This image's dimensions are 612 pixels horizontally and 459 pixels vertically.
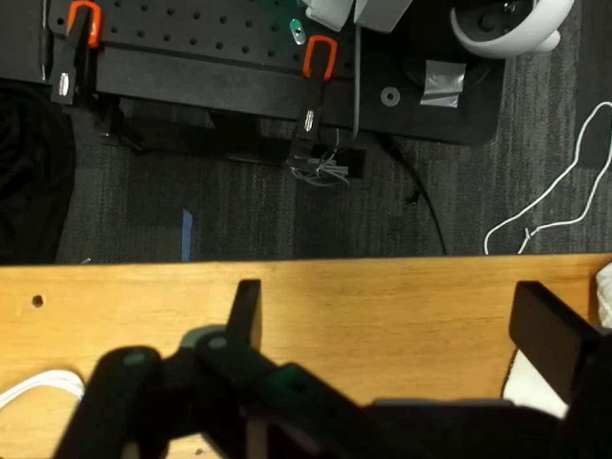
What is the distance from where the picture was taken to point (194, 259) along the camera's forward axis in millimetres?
1317

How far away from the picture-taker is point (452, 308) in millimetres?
371

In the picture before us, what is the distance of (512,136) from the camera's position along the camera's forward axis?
1390 millimetres

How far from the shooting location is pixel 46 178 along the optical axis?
1.26 meters

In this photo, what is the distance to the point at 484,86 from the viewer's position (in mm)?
490

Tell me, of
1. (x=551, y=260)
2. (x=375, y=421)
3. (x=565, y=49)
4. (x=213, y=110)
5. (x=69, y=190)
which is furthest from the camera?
(x=565, y=49)

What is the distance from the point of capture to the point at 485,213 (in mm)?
1392

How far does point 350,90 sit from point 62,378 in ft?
1.19

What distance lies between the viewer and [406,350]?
368 mm

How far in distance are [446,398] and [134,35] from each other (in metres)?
0.44

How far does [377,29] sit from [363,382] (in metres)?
0.29

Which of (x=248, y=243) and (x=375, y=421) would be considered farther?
(x=248, y=243)

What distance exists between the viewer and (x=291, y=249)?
1337mm

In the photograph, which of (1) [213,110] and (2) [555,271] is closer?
(2) [555,271]

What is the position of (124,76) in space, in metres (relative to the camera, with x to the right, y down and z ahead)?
(-0.181, -0.153, 0.465)

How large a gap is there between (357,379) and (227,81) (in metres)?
0.31

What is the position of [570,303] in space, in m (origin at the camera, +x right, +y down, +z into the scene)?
(0.212, 0.059, 0.377)

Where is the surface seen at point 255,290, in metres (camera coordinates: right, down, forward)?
(-0.016, 0.019, 0.146)

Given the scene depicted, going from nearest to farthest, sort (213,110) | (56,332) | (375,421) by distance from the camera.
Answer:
(375,421), (56,332), (213,110)

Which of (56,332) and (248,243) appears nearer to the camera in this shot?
(56,332)

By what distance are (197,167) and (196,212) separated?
0.417 feet

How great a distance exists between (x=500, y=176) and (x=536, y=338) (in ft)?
4.46

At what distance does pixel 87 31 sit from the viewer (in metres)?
0.44
